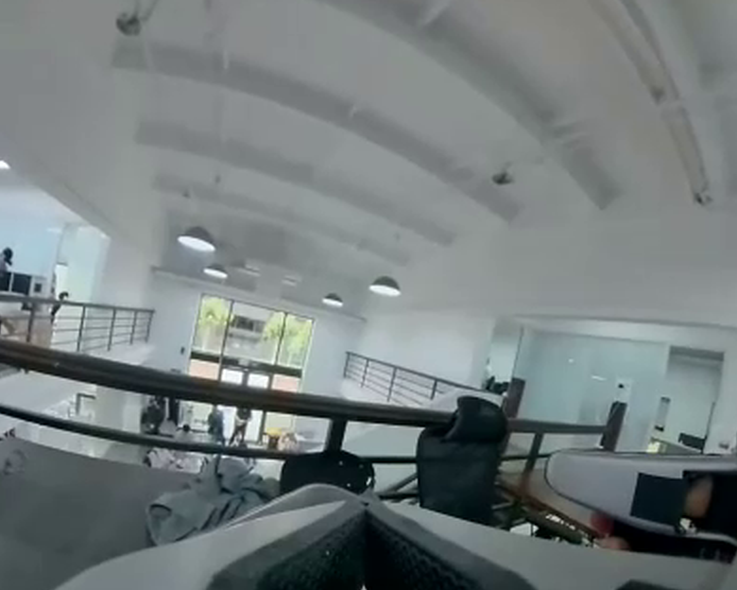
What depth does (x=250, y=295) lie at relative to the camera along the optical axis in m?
6.807

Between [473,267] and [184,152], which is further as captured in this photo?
[473,267]

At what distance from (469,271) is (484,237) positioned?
651 mm

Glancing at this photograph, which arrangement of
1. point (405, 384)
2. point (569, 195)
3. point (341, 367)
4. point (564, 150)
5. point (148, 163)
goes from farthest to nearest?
point (341, 367) > point (405, 384) > point (148, 163) > point (569, 195) > point (564, 150)

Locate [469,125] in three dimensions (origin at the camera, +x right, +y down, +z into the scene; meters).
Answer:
(1.057, -1.840, 2.887)

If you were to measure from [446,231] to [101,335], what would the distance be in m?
6.707

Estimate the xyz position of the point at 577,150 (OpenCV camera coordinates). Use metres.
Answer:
(2.106, -1.586, 2.540)

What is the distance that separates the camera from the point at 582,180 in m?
2.776

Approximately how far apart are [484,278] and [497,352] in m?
1.385

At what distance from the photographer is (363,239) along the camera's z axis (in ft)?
19.948

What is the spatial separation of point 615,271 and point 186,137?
5.910 meters

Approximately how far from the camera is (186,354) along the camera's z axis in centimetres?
616.0

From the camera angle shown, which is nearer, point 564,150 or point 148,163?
point 564,150

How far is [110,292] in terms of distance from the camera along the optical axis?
4.379 m

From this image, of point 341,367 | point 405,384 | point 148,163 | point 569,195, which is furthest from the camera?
point 341,367

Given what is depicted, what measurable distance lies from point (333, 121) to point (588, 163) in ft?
9.140

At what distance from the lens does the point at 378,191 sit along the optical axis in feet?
15.288

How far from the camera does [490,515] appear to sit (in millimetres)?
904

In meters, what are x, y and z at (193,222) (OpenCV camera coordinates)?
(-3.615, -1.664, 5.535)

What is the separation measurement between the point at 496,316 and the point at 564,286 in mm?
1230

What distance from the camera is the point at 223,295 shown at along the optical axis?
21.682ft

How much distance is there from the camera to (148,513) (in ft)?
1.209

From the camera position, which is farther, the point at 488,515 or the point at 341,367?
the point at 341,367
